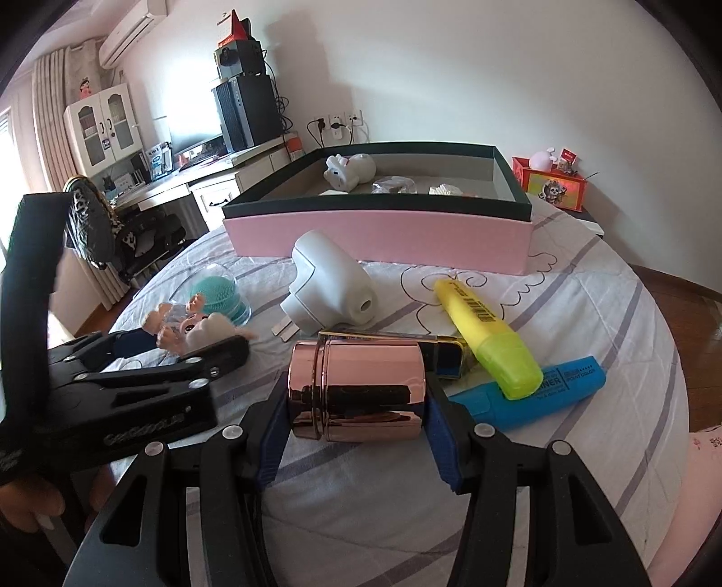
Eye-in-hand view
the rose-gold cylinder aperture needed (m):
0.05
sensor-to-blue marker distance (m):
0.11
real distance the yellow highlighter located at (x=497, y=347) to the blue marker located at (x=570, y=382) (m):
0.05
